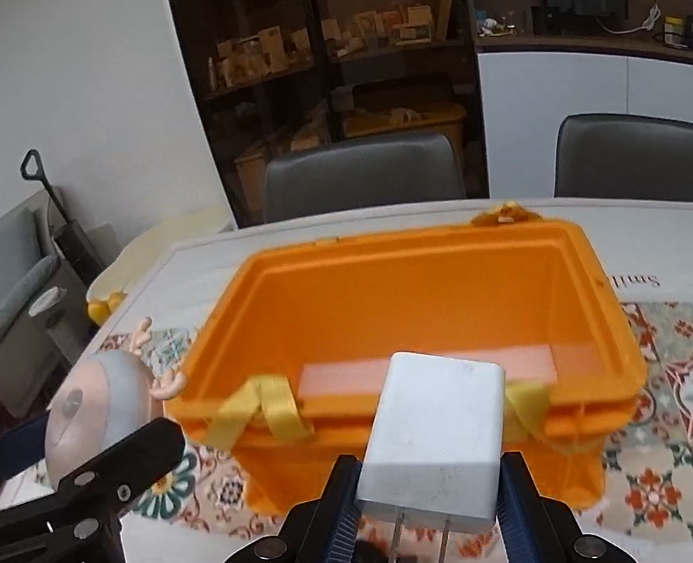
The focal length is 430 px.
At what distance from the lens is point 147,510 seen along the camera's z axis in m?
0.361

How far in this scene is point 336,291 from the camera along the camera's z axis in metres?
0.394

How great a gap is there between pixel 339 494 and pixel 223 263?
0.696 metres

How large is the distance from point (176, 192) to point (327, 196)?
50.36 inches

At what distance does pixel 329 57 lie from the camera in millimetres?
1143

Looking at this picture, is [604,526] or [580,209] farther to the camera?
[580,209]

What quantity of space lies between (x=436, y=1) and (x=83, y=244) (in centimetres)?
181.0

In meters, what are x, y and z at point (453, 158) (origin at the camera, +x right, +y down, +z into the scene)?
(0.177, -0.218, 0.719)

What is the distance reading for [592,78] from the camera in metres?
0.894

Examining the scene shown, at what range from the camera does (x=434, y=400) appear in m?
0.117

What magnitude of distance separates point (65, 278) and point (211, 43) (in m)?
1.296

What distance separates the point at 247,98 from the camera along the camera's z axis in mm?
1382

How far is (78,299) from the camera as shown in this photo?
70.89 inches

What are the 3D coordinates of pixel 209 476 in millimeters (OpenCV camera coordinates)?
(-141, 182, 380)

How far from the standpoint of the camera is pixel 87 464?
0.351ft

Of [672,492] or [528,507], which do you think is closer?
[528,507]

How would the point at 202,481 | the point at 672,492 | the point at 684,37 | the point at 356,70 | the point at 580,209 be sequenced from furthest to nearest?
1. the point at 356,70
2. the point at 684,37
3. the point at 580,209
4. the point at 202,481
5. the point at 672,492

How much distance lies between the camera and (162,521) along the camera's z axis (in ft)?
1.137

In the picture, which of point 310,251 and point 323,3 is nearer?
point 310,251

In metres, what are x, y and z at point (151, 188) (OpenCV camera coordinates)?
(-0.901, -0.451, 1.823)

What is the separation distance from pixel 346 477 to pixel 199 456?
0.363 metres

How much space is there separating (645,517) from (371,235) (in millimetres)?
325

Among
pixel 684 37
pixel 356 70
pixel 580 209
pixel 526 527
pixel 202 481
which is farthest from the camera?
pixel 356 70
